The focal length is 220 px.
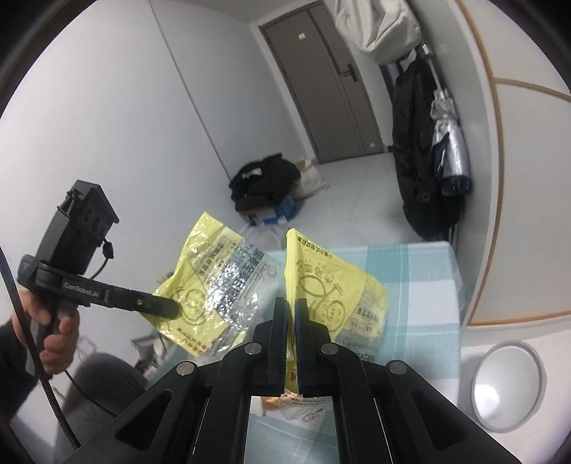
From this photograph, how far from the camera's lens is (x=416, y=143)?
38.7cm

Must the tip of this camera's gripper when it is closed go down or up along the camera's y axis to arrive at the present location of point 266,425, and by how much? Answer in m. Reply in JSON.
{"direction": "down", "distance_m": 0.164}

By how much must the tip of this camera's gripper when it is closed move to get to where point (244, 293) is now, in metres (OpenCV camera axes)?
(-0.047, 0.010, 0.080)

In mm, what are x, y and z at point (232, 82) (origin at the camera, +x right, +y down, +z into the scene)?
(-492, -1376, 1417)

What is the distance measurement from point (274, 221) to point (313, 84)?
169.6 centimetres

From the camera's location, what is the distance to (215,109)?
1.290 meters

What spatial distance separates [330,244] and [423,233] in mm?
652

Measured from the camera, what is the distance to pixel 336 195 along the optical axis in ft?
5.351

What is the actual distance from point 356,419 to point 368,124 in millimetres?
2536

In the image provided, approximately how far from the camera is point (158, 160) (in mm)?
972

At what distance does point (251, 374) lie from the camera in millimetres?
68

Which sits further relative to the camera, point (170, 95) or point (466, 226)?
point (170, 95)

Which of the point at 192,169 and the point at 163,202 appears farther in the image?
the point at 192,169

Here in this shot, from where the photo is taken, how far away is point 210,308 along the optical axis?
0.199 m

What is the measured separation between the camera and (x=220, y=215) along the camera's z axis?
1357 millimetres

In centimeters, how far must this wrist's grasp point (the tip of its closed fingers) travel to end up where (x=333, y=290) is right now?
3.2

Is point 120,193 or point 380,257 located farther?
point 120,193

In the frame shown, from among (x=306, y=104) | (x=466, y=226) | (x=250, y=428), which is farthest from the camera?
(x=306, y=104)

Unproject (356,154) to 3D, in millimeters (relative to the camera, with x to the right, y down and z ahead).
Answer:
(752, -1068, 2306)

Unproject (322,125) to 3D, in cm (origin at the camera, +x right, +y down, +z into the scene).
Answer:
(35.9, -139.2, 224.2)

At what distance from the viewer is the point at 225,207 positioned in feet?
4.568

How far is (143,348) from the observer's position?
71.8 cm

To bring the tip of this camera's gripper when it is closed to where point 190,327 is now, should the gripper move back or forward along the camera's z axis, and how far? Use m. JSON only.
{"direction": "forward", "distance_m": 0.062}

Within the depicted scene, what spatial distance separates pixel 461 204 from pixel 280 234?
0.973 metres

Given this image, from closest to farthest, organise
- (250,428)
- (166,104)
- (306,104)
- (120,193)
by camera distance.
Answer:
(250,428), (120,193), (166,104), (306,104)

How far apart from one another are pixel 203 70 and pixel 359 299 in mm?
1808

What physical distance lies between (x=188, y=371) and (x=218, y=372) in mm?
11
